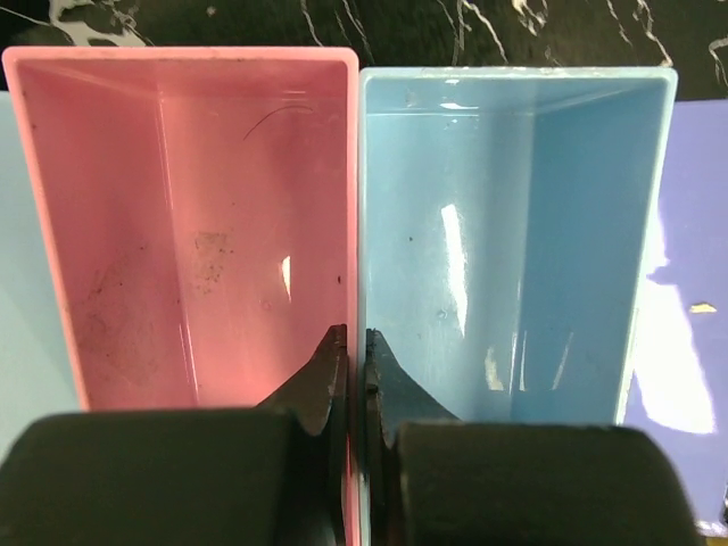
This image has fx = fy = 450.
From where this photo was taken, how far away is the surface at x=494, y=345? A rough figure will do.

8in

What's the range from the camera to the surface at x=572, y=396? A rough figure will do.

6in

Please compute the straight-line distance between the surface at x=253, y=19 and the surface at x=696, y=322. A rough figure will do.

11in

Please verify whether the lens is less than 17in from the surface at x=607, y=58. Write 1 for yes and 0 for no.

1

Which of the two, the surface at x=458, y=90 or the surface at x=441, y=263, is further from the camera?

the surface at x=441, y=263

